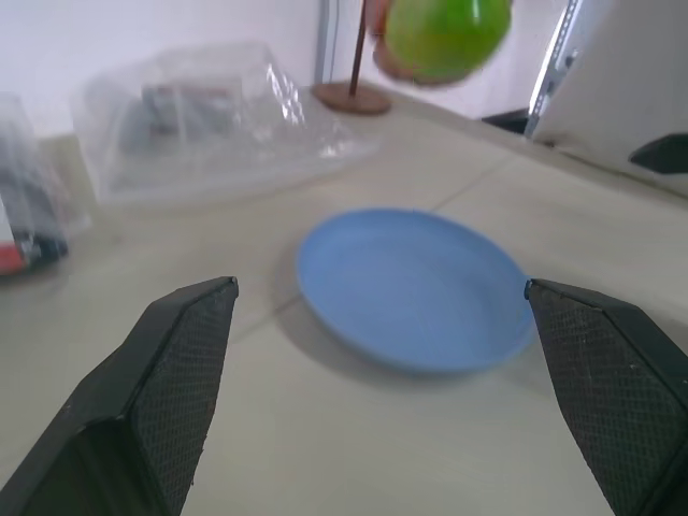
How far back from the lens is the plate seen at (414, 288)?
=> 35 centimetres
Judging by depth only, is the surface at (55, 140) nearer to the viewer than the surface at (44, 301)?
=> no
Find the depth of the surface at (243, 88).
=> 51 centimetres
depth of the surface at (298, 162)
=> 49 centimetres
Please identify which of the surface at (426, 258) and the surface at (61, 419) is nearest the camera.
=> the surface at (61, 419)
Say the depth of the surface at (564, 268).
=> 41 centimetres
